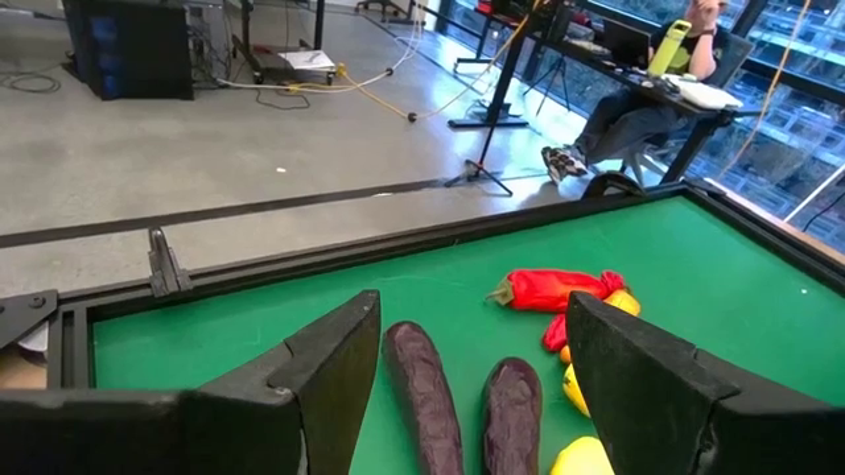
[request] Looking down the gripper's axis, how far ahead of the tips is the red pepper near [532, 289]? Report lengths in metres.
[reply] 0.261 metres
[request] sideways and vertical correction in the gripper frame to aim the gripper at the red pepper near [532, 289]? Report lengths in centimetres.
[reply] 8.7 centimetres right, 12.2 centimetres down
